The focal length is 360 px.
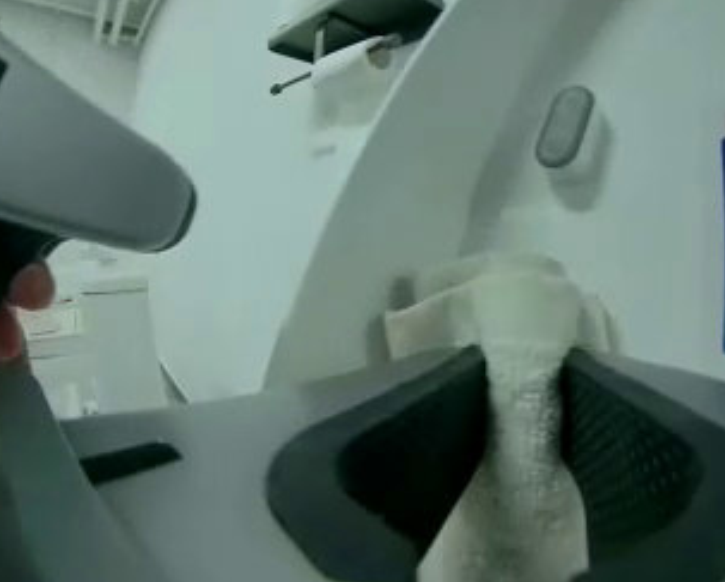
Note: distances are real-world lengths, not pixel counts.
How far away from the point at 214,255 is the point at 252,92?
429 millimetres

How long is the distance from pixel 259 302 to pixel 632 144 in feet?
2.561

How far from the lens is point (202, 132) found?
1117 mm

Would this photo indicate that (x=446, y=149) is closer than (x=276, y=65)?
Yes

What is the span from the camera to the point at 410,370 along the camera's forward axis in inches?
4.01

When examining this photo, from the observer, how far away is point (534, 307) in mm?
100

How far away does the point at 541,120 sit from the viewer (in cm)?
12.2

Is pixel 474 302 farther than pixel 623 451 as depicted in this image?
Yes

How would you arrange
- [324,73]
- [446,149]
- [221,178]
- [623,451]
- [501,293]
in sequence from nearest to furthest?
[623,451] < [501,293] < [446,149] < [324,73] < [221,178]

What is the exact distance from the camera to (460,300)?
11.6 centimetres

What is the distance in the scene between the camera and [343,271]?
0.126m

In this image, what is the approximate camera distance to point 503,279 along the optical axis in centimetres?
10.5

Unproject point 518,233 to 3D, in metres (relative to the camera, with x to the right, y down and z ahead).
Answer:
(0.059, -0.021, 0.132)

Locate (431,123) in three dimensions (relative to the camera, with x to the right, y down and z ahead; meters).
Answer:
(0.022, -0.059, 0.121)

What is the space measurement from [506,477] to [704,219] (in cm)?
10.9

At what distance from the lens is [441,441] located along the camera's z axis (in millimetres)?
94

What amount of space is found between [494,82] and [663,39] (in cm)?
7.8
